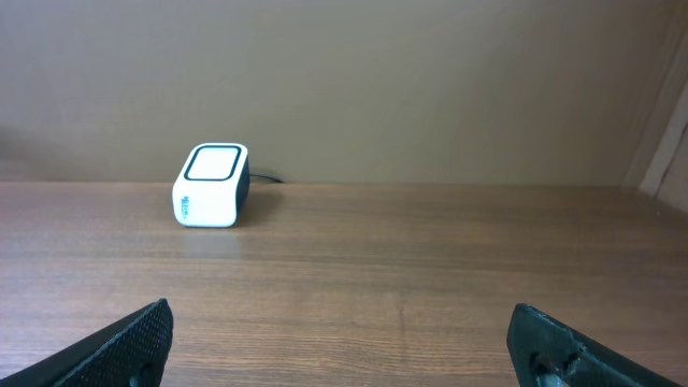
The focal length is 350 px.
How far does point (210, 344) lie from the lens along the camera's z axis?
311 millimetres

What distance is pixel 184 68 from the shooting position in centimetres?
56.0

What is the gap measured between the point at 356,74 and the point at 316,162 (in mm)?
167

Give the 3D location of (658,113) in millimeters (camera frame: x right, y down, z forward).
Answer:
(544, -135, 592)

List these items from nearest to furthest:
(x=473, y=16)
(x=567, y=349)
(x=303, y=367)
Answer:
(x=567, y=349)
(x=303, y=367)
(x=473, y=16)

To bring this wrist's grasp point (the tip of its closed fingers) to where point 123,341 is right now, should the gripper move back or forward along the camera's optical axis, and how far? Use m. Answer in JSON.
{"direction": "back", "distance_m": 0.021}

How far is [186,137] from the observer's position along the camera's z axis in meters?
0.608

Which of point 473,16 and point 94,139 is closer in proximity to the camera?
point 473,16

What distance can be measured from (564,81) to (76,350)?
0.689m

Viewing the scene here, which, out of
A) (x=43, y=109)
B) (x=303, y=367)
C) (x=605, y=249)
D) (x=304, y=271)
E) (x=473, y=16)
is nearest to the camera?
(x=303, y=367)

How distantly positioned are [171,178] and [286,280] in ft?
1.228

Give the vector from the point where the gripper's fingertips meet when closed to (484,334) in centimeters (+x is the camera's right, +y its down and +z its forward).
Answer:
(13.4, 9.9, 22.9)

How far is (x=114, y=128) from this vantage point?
601 millimetres

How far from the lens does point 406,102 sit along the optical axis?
22.98 inches

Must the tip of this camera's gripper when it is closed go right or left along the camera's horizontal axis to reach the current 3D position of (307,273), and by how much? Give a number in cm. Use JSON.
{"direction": "left", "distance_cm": 3.8}

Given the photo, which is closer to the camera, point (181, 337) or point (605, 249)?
point (181, 337)

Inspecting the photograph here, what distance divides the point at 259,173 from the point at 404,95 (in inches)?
11.44

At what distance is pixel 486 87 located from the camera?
57.3cm

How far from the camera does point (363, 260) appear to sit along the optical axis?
430 mm

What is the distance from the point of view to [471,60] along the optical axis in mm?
556

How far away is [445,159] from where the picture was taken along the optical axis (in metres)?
0.626

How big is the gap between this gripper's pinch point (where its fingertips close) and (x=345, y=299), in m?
0.283

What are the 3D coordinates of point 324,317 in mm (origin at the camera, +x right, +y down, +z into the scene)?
(-16, 123, 343)

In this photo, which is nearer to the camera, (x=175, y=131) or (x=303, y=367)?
(x=303, y=367)

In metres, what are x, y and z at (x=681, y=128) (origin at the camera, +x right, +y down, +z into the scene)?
(0.577, -0.108, 0.587)

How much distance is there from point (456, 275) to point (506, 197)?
0.261 m

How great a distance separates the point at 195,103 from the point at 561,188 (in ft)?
2.184
